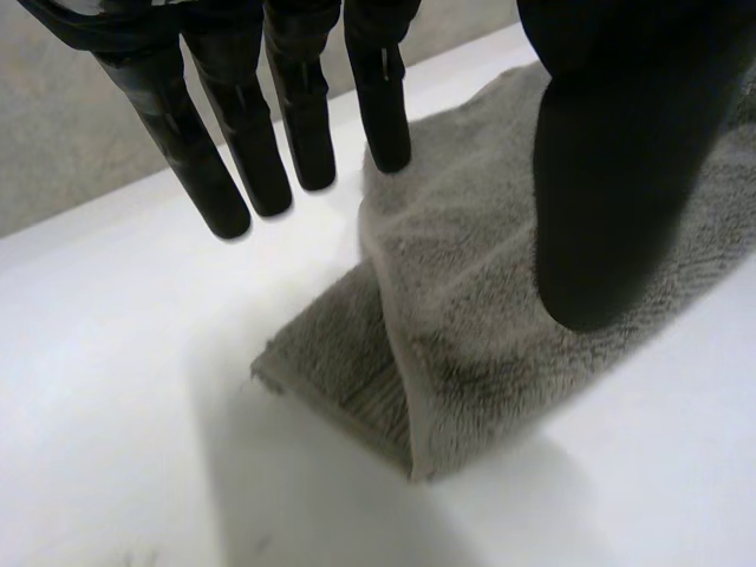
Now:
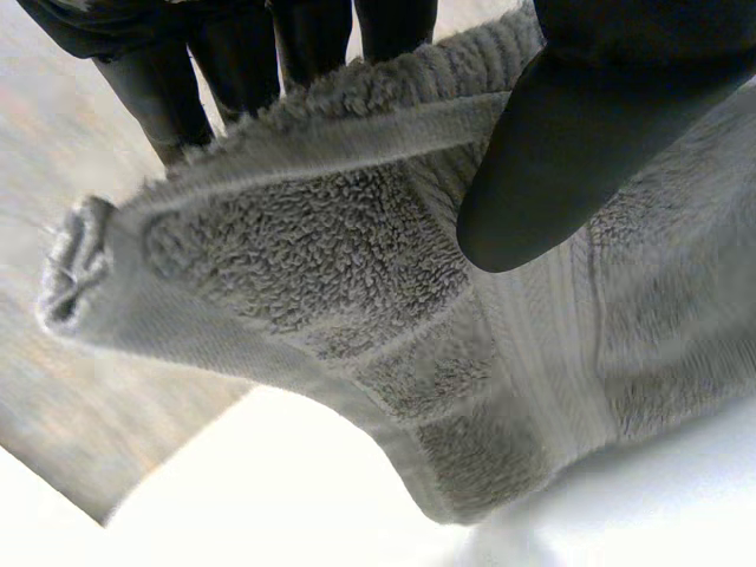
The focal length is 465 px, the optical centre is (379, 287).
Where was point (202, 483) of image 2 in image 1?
[14, 261]
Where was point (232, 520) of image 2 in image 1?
[32, 292]
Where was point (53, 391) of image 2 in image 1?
out of view
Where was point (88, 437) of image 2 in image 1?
out of view
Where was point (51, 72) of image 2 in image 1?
out of view
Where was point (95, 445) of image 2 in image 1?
out of view
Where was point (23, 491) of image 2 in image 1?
out of view
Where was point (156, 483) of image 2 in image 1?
out of view
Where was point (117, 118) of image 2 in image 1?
out of view
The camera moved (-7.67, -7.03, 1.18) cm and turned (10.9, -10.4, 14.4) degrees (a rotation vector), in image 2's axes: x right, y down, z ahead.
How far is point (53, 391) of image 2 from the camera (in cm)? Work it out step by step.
Match in image 1: out of view, so can't triangulate
Estimated depth ≈ 56.8 cm
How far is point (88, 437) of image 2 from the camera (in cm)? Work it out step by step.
Match in image 1: out of view, so can't triangulate
Estimated depth ≈ 59.0 cm
